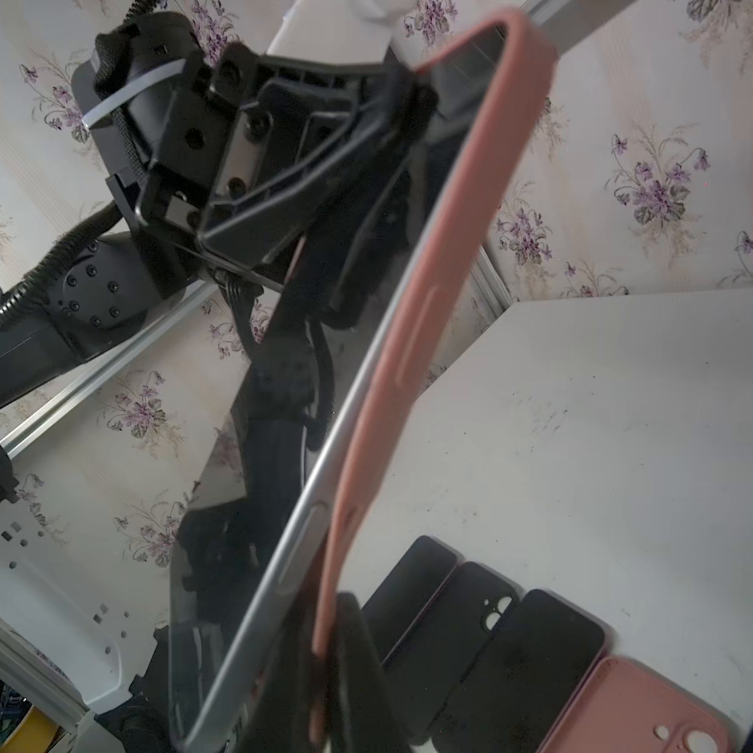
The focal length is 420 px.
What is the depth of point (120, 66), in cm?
20.7
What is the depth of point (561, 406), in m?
0.54
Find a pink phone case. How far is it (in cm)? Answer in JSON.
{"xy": [629, 712], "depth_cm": 27.6}
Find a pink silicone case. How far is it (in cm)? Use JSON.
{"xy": [520, 82], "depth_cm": 7.8}
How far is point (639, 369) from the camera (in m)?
0.50
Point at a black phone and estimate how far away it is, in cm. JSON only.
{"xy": [449, 634], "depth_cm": 39.3}
